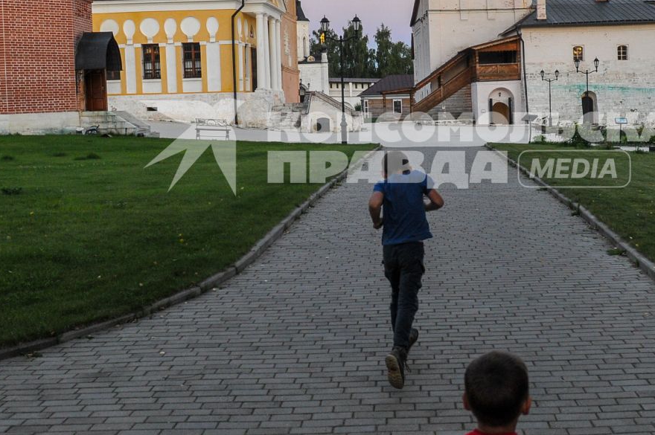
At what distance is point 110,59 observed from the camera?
106ft

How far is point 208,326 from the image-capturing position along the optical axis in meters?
8.16

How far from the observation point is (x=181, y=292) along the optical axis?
30.0ft

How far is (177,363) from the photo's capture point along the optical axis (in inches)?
279

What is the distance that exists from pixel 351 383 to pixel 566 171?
15579 mm

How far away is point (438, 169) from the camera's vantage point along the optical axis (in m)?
21.8

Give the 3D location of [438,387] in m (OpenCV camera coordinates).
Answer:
(0.79, 1.20, 6.25)

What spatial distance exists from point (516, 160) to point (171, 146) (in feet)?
35.3

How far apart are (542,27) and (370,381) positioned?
1968 inches

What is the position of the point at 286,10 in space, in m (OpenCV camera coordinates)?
(-2.06, -10.52, 44.20)

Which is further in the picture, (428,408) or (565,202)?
(565,202)

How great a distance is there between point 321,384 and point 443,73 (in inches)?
1942

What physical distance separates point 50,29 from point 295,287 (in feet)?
80.1

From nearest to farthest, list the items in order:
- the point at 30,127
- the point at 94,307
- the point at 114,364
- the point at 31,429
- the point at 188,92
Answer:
1. the point at 31,429
2. the point at 114,364
3. the point at 94,307
4. the point at 30,127
5. the point at 188,92

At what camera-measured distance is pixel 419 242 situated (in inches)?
254

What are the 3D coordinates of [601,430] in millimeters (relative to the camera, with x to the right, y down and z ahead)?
(1670, 1295, 5281)

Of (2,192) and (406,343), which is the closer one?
(406,343)

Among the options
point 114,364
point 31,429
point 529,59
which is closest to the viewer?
point 31,429

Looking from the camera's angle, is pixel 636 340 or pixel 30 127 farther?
pixel 30 127

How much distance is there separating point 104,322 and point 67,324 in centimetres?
33

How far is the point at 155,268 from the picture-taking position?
10.0 m

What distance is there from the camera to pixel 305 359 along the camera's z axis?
7.06m

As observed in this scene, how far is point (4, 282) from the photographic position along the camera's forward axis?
30.6ft
